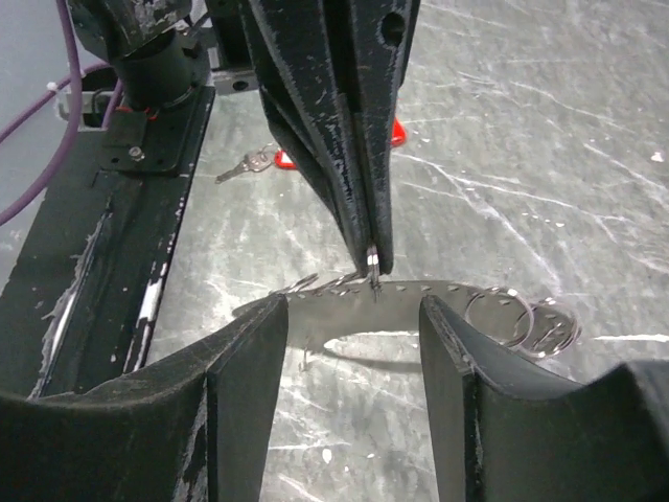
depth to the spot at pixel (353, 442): 0.301 meters
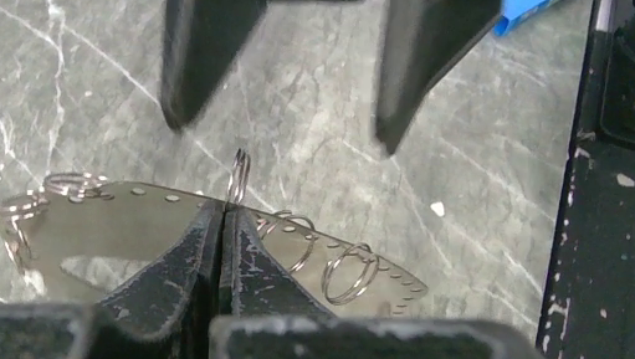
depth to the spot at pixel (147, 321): 0.071 meters
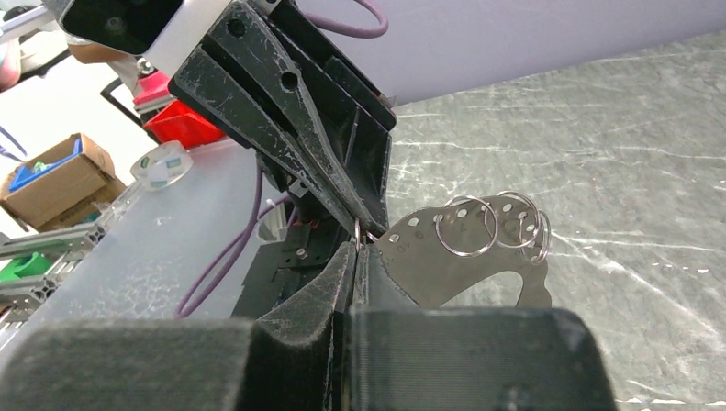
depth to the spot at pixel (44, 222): 0.939 meters
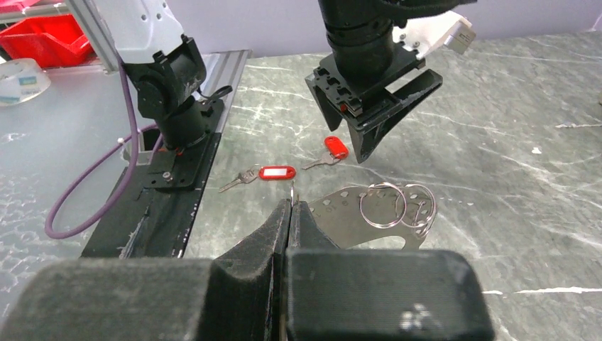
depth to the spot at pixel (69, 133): 0.518 meters
